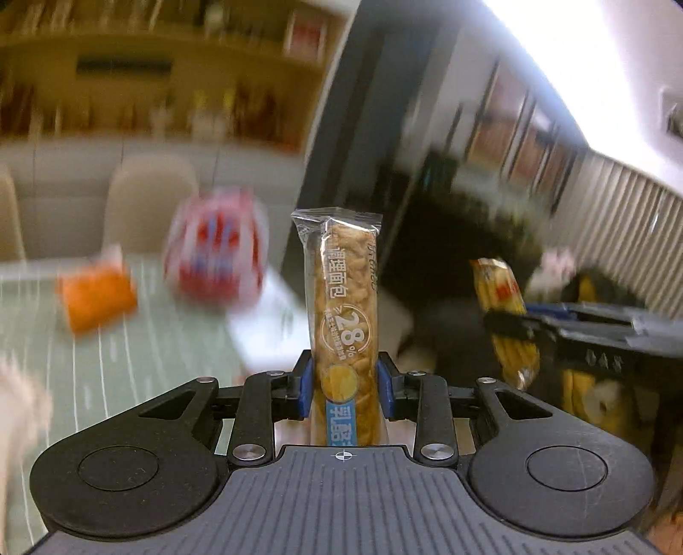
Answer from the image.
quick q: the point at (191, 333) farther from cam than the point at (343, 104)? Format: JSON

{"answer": false}

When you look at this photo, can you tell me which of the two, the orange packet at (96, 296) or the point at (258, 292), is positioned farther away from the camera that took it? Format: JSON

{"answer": "point at (258, 292)"}

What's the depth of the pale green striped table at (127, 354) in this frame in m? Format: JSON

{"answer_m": 0.42}

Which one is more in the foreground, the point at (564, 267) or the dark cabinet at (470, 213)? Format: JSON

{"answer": "dark cabinet at (470, 213)"}

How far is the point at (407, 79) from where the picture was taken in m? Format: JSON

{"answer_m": 2.26}

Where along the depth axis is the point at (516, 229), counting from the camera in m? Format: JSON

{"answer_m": 1.81}

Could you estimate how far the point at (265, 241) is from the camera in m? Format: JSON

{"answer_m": 0.62}

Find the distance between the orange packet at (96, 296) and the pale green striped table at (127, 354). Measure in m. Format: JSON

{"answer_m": 0.11}

